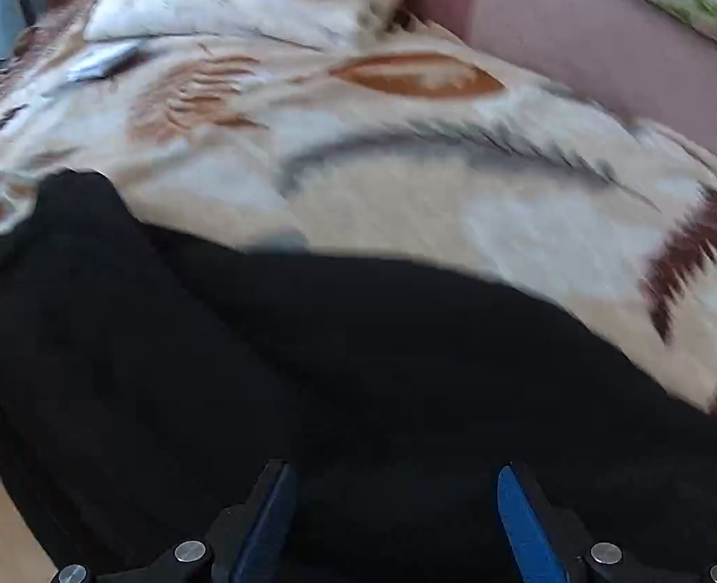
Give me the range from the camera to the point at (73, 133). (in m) 0.294 metres
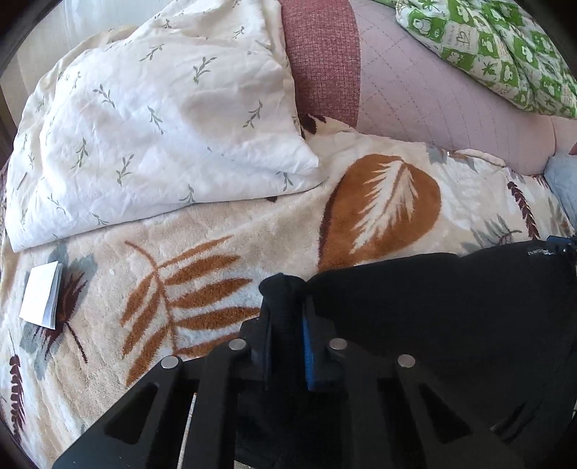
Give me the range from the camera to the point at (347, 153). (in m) 0.207 metres
